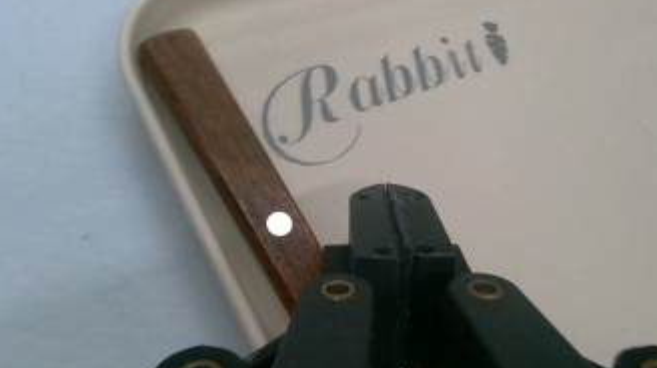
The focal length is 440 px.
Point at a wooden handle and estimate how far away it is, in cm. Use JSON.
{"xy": [177, 63], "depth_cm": 11.1}
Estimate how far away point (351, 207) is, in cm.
9.4
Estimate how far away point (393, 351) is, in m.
0.082
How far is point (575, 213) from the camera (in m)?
0.137
